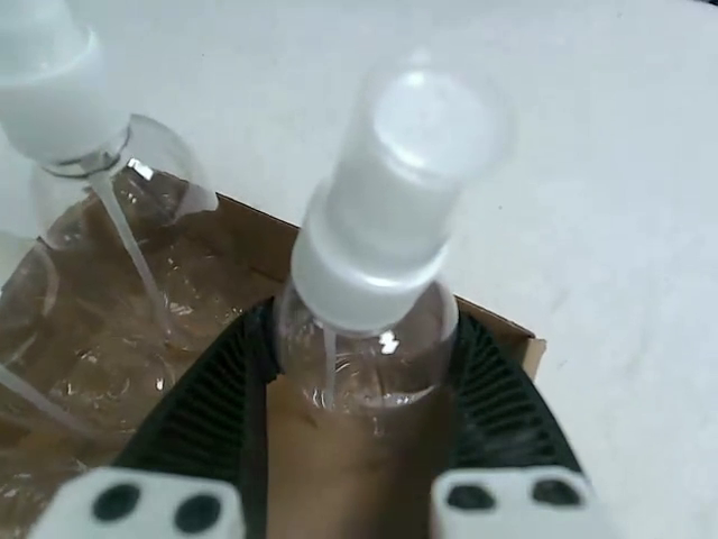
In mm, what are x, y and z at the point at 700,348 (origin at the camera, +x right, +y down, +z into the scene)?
(133, 32, 204)

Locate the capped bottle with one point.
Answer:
(381, 225)

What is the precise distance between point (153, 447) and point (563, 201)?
0.673 ft

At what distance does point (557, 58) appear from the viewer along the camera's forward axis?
11.35 inches

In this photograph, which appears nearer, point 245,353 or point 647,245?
point 245,353

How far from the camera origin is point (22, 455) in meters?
0.173

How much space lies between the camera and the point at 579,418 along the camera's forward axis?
0.193 m

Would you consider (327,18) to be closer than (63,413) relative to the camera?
No

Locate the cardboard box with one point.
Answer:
(252, 258)

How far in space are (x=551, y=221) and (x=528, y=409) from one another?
0.150 metres

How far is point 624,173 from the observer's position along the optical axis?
0.807ft

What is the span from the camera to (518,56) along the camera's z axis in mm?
289

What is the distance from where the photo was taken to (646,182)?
243 millimetres

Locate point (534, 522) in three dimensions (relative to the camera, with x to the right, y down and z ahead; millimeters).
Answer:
(24, 36, 73)

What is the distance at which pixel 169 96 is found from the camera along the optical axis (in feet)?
0.849

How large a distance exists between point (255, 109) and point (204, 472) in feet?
0.691

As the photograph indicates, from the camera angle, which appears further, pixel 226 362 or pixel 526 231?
pixel 526 231

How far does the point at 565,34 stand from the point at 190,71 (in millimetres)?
216

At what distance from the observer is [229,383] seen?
0.353ft
